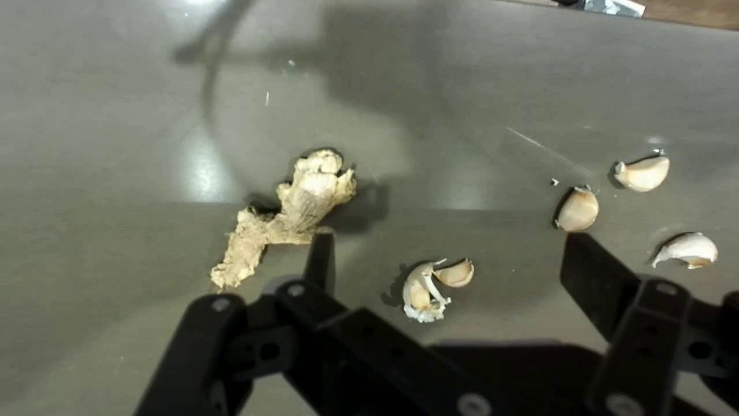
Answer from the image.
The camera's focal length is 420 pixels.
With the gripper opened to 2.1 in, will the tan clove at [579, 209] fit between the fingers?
Yes
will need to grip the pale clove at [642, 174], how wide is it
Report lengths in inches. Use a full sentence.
To fit around the pale clove at [642, 174], the fingers should spread 0.8 in.
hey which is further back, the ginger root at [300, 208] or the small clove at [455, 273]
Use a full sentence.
As for the ginger root at [300, 208] and the small clove at [455, 273], the farther away is the small clove.
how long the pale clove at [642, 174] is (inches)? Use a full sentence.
Taking its longest dimension, the pale clove at [642, 174] measures about 1.4 in.
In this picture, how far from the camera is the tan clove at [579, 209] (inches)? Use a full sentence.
The tan clove at [579, 209] has a depth from the camera of 10.4 in.
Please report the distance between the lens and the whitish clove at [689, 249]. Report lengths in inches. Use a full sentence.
The distance from the camera to the whitish clove at [689, 249] is 11.5 in.
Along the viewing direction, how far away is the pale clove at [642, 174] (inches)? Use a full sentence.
The distance from the camera to the pale clove at [642, 174] comes out to 10.5 in.
